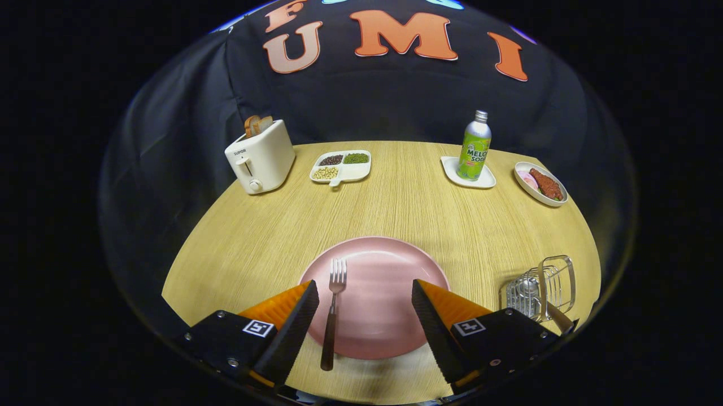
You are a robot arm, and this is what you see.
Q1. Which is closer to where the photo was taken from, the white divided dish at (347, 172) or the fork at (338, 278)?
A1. the fork

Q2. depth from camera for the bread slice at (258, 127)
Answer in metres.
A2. 0.351m

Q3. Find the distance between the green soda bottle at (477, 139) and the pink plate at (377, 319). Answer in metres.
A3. 0.407m

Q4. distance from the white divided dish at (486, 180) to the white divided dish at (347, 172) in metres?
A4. 0.350m

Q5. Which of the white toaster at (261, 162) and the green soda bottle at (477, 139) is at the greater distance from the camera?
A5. the white toaster

